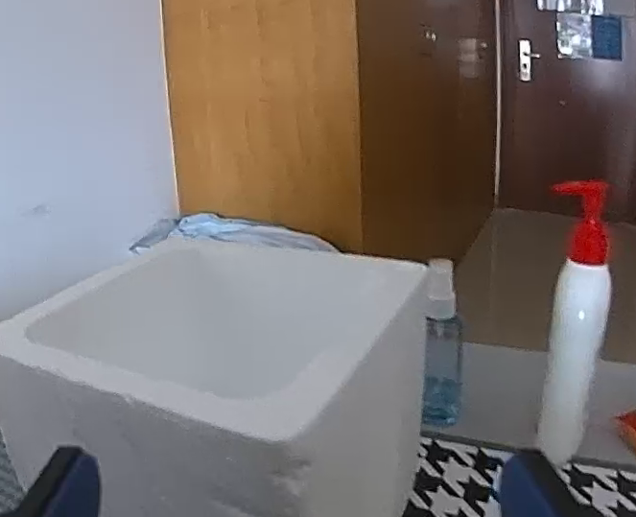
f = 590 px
Prompt: What is the distance between the camera and the white foam box @ (222,440)?
a. 0.39 m
b. 0.13 m
c. 0.27 m
d. 0.19 m
Response: d

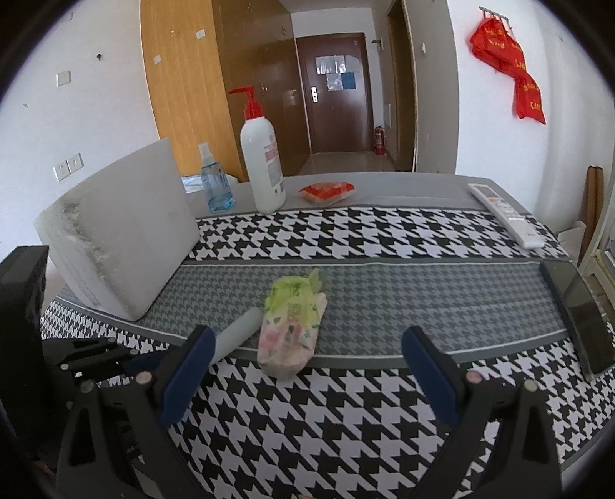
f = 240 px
Prompt: What is the distance between the camera and the white pump bottle @ (263,169)?
a. 0.15 m
b. 0.31 m
Response: b

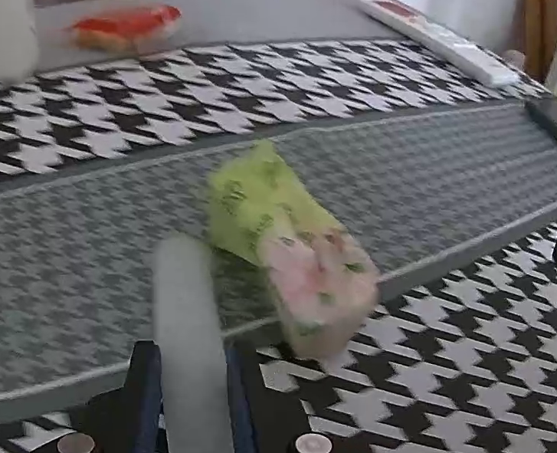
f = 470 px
Prompt: What is the distance between the camera and the small red-orange packet @ (128,27)?
a. 1.24 m
b. 0.78 m
c. 0.49 m
d. 0.31 m
Response: d

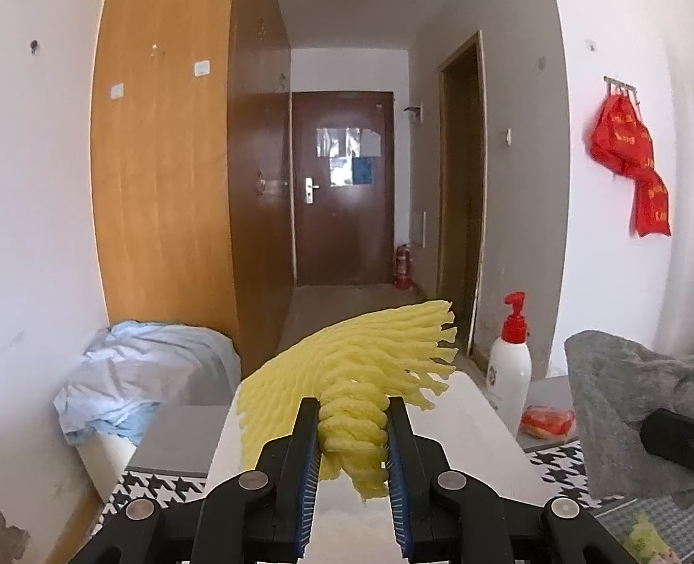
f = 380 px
Prompt: What is the distance between the camera and the grey cloth @ (635,406)?
a. 0.05 m
b. 0.11 m
Response: b

